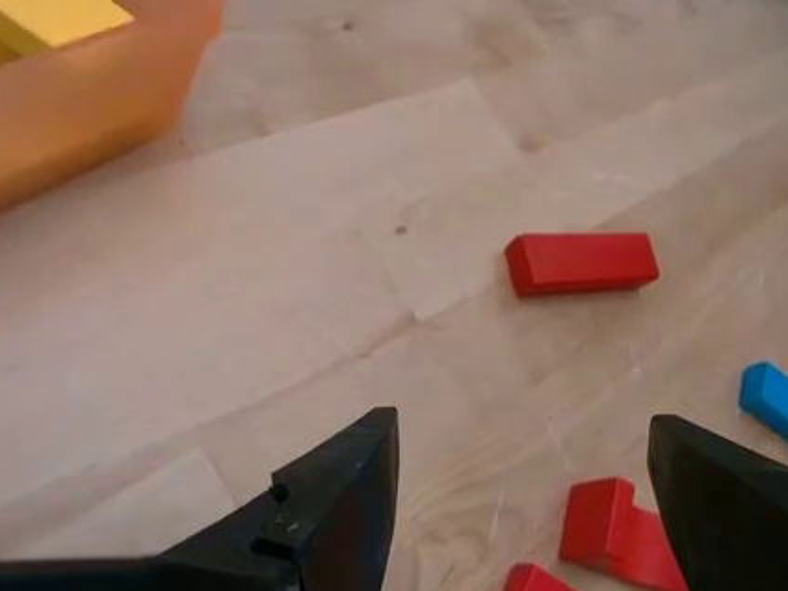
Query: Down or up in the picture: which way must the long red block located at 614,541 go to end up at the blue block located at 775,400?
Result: up
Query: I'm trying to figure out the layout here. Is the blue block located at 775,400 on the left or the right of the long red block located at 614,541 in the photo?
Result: right
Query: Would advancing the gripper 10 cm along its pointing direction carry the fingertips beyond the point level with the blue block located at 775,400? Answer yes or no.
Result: no
